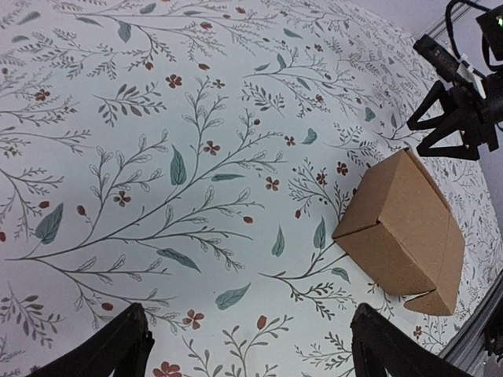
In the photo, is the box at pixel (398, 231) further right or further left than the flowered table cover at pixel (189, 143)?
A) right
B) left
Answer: A
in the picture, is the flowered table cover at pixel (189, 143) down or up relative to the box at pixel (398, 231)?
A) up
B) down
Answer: A
